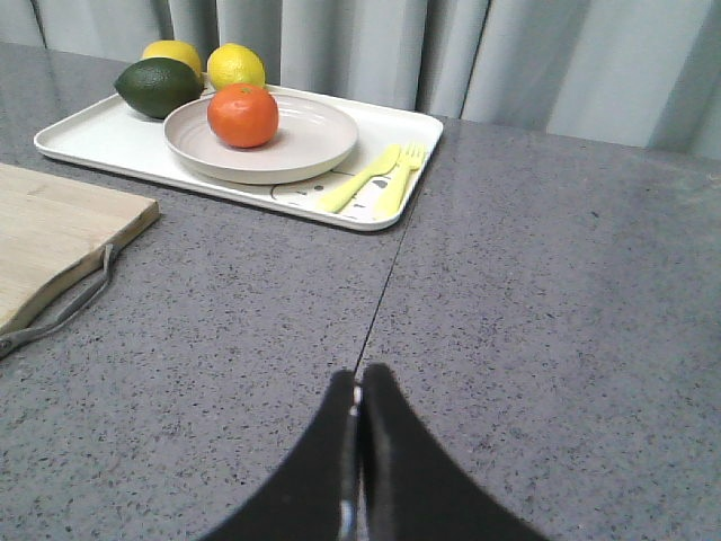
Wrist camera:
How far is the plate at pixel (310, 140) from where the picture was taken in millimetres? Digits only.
614
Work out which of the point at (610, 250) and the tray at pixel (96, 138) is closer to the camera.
point at (610, 250)
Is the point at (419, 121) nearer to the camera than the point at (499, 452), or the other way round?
point at (499, 452)
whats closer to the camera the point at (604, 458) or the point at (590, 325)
point at (604, 458)
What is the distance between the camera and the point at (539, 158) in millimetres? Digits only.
636
